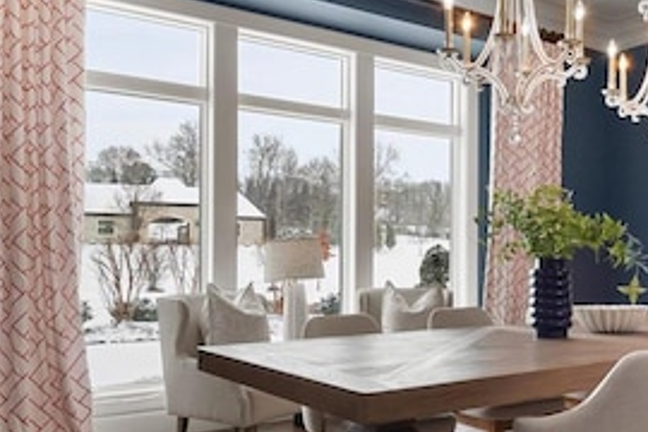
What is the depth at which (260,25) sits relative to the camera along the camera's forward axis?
510 cm

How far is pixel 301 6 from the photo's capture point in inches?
199

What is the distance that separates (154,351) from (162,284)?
1.38 ft

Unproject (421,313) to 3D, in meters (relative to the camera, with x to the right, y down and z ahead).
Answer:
(0.57, 0.56, 4.18)

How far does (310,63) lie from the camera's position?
540 centimetres

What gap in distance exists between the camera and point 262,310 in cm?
464

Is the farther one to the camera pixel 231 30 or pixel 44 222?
pixel 231 30

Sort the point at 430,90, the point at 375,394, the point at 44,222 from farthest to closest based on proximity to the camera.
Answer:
the point at 430,90, the point at 44,222, the point at 375,394

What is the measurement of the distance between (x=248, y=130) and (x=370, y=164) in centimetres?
91

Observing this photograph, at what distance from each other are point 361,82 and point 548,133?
152cm

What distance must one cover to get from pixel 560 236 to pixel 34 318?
255 centimetres

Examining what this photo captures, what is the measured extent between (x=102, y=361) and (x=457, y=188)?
282 cm

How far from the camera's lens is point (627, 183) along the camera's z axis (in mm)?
6057

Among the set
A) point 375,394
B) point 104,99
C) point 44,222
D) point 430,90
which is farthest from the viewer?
point 430,90

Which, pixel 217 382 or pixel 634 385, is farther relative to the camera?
pixel 217 382

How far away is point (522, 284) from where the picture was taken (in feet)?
18.1

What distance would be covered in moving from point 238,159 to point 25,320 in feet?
5.76

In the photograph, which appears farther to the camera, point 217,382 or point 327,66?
point 327,66

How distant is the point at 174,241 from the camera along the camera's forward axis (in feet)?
16.0

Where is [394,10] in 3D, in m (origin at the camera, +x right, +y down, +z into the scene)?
(0.52, -1.42, 5.20)

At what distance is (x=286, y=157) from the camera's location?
527 centimetres

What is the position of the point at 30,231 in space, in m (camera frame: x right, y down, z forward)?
(-1.36, 0.08, 3.88)

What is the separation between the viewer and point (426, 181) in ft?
18.8
